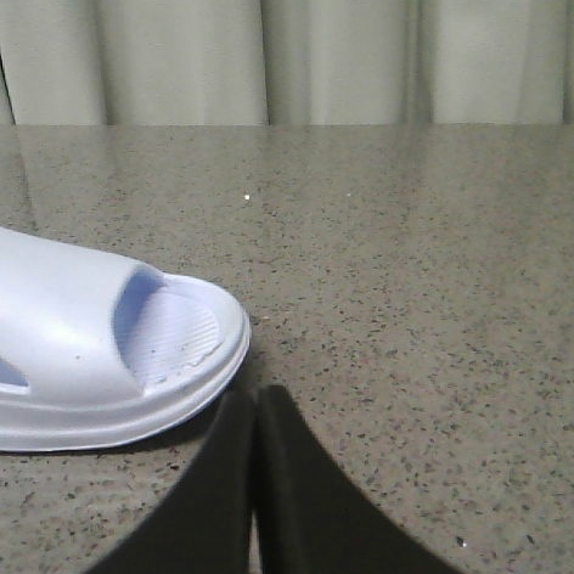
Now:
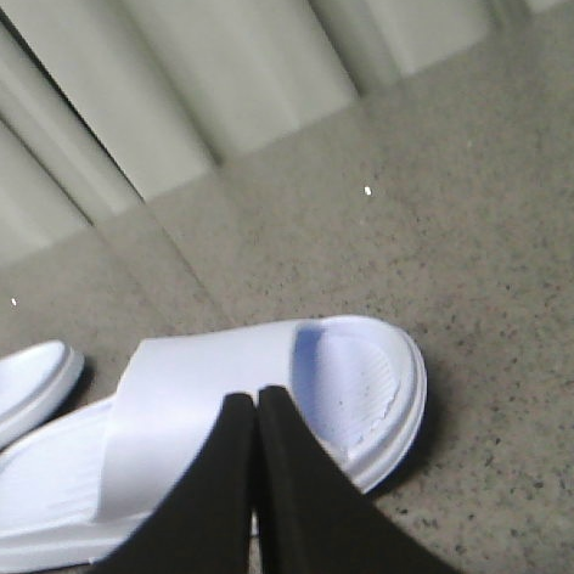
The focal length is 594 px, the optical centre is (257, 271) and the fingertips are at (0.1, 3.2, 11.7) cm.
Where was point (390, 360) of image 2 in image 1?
[220, 325]
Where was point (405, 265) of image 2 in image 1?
[258, 267]
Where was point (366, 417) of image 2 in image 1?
[175, 367]
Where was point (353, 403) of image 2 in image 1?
[166, 354]
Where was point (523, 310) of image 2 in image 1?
[347, 333]
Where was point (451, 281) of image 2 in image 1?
[294, 292]
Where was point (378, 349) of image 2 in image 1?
[211, 314]
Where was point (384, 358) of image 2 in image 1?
[214, 322]
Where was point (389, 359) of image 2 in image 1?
[219, 323]
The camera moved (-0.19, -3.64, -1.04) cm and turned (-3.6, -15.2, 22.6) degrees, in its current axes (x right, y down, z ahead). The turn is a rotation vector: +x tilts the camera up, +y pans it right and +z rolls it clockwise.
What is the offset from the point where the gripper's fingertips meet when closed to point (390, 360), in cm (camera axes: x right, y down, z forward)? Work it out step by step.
Match in image 1: (220, 325)
Lens distortion: small
Corrected for the turn = (220, 325) rotated by (3.6, 15.2, -22.6) degrees = (392, 268)
Disparity in y = 268 - 360 = -92 px
Pixels from centre = 268 - 271 = -3 px
Depth = (focal length * move down - pixels from centre * move ahead) / disparity = (594 * (-3.64) - (-3) * (-1.04)) / (-92) = (-2162.16 - 3.12) / (-92) = -2165.28 / (-92) = 23.5 cm
Right of the camera = (x - centre x) * depth / focal length = (390 - 257) * 23.5 / 594 = 5.3 cm
Down from the camera = (y - centre y) * depth / focal length = (360 - 271) * 23.5 / 594 = 3.5 cm
Offset = (right, down, depth) - fingertips = (5.3, 3.5, 23.5) - (0.1, 3.2, 11.7) = (5.2, 0.3, 11.8) cm
Would closing now pinch that exact spot? no
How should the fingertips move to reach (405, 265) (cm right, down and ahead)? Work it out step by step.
Match in image 1: (258, 267)
Lens distortion: small
Corrected for the turn = (258, 267) rotated by (3.6, 15.2, -22.6) degrees = (406, 198)
Disparity in y = 198 - 265 = -67 px
Pixels from centre = 198 - 271 = -73 px
Depth = (focal length * move down - pixels from centre * move ahead) / disparity = (594 * (-3.64) - (-73) * (-1.04)) / (-67) = (-2162.16 - 75.92) / (-67) = -2238.08 / (-67) = 33.4 cm
Right of the camera = (x - centre x) * depth / focal length = (405 - 257) * 33.4 / 594 = 8.3 cm
Down from the camera = (y - centre y) * depth / focal length = (265 - 271) * 33.4 / 594 = -0.3 cm
Offset = (right, down, depth) - fingertips = (8.3, -0.3, 33.4) - (0.1, 3.2, 11.7) = (8.2, -3.5, 21.7) cm
Would closing now pinch that exact spot? no
